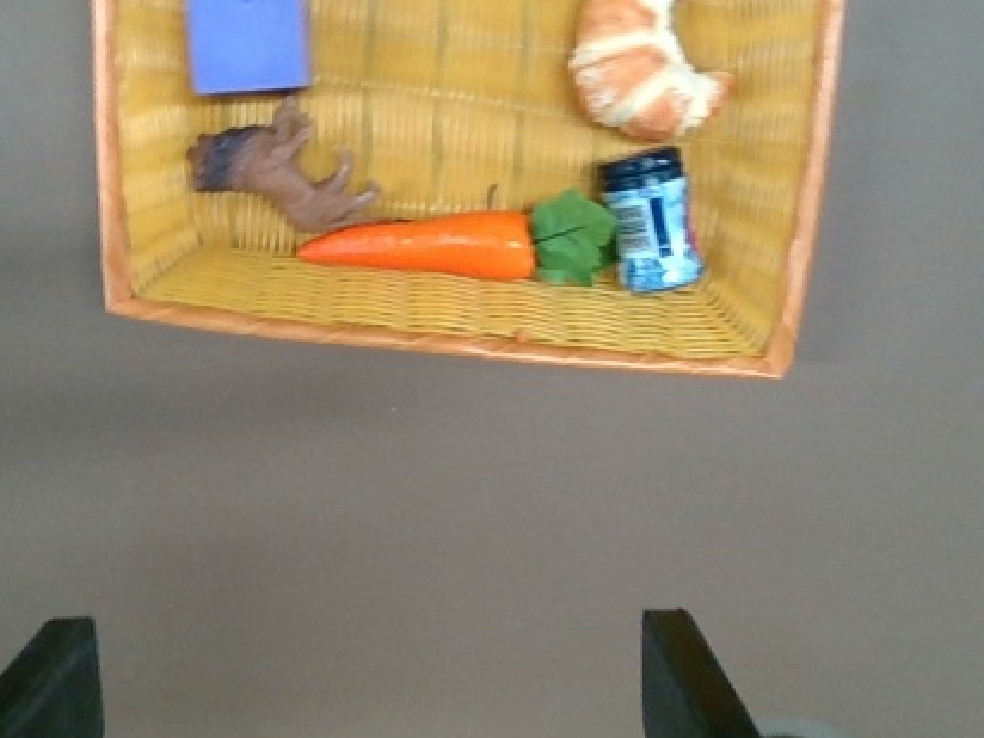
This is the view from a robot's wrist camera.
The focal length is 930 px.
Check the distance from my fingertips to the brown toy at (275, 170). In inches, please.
Roughly 15.8 in.
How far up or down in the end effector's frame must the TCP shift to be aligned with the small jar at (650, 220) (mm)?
Up: 57 mm.
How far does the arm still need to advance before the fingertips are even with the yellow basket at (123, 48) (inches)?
Roughly 13.9 in.
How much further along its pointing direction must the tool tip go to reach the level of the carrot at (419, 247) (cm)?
Roughly 38.8 cm.
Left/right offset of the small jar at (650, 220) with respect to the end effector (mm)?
Right: 135 mm.
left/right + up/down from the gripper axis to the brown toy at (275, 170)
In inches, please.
Left: 3.1 in, up: 3.4 in.
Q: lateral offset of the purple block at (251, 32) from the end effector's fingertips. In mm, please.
Left: 83 mm.
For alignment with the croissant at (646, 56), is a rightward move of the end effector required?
Yes.
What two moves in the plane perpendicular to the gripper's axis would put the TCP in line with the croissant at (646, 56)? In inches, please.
Right: 5.1 in, up: 5.8 in.
